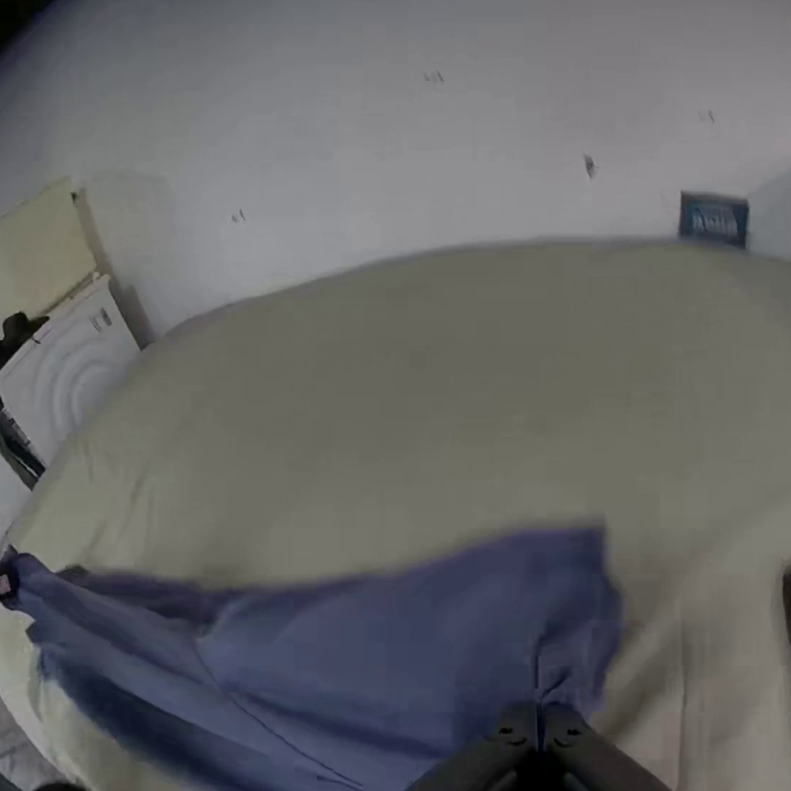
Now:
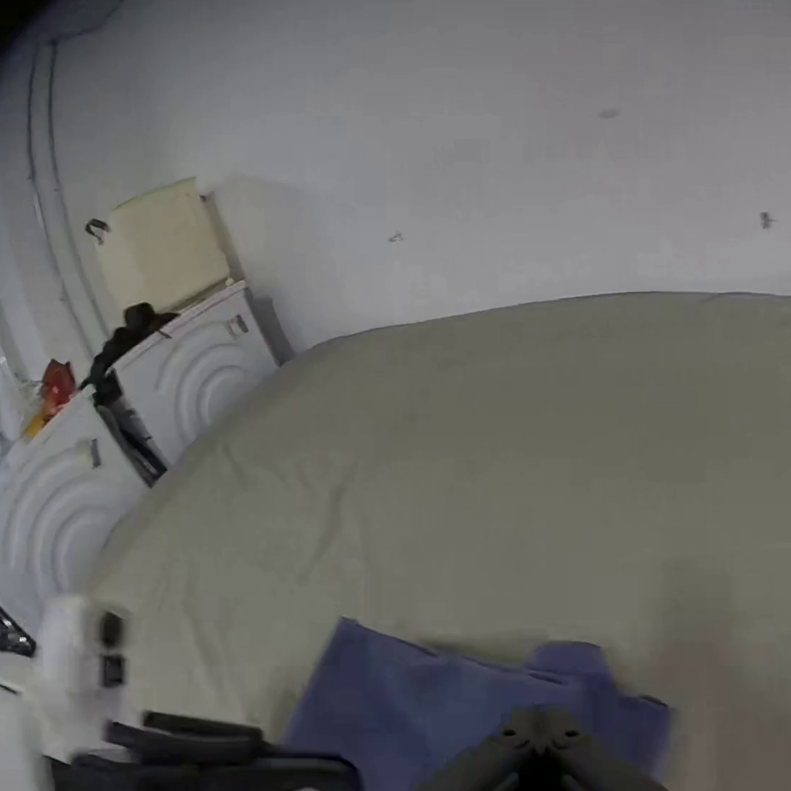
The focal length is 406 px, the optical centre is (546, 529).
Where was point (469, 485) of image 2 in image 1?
[228, 452]
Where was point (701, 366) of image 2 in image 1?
[460, 315]
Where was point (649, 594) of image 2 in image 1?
[310, 529]
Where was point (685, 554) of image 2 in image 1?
[349, 493]
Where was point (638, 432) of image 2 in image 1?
[365, 387]
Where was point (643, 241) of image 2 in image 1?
[465, 197]
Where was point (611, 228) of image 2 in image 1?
[434, 187]
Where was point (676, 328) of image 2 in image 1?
[465, 280]
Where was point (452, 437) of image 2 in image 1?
[233, 410]
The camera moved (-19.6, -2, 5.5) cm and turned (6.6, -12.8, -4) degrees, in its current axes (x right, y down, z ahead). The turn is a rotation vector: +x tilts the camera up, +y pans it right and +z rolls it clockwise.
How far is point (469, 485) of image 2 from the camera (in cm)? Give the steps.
In image 1: (228, 452)
Lens distortion: too large to triangulate
Estimated depth ≈ 40.2 cm
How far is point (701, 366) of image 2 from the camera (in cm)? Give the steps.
In image 1: (460, 315)
Lens distortion: too large to triangulate
Estimated depth ≈ 50.6 cm
